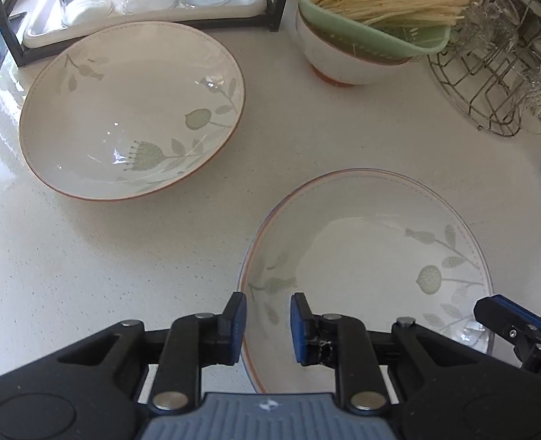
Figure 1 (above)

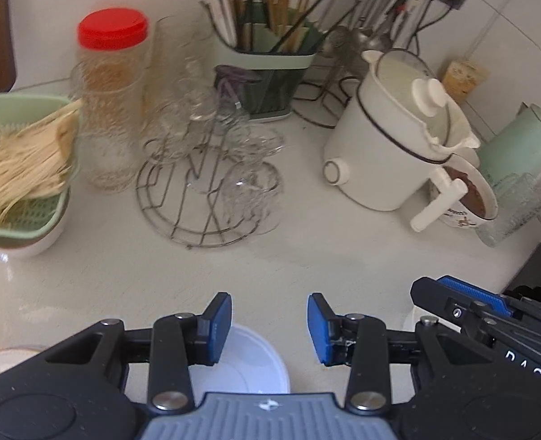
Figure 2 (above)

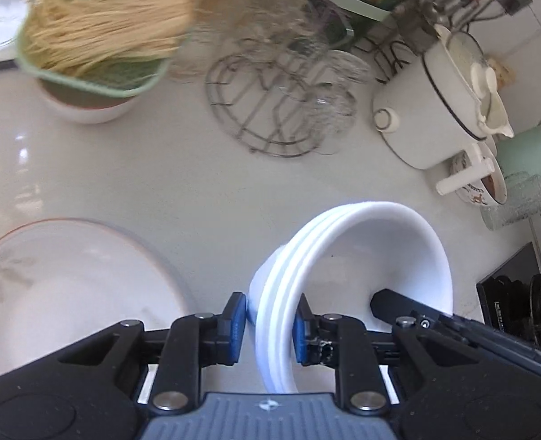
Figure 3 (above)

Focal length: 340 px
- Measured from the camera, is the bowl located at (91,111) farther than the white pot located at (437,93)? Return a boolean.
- false
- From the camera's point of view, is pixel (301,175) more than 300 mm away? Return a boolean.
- true
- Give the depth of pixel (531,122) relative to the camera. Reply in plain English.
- The camera is 767 mm from pixel (531,122).
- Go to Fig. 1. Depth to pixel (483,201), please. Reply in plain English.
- It's about 297 mm away.
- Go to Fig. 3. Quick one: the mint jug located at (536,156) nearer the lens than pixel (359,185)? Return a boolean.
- false
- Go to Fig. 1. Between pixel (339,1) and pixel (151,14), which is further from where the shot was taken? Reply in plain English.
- Pixel (151,14) is deeper.
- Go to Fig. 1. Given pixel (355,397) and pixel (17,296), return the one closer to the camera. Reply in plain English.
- That's pixel (355,397).
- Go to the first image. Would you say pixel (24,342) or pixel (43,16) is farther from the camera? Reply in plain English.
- pixel (43,16)
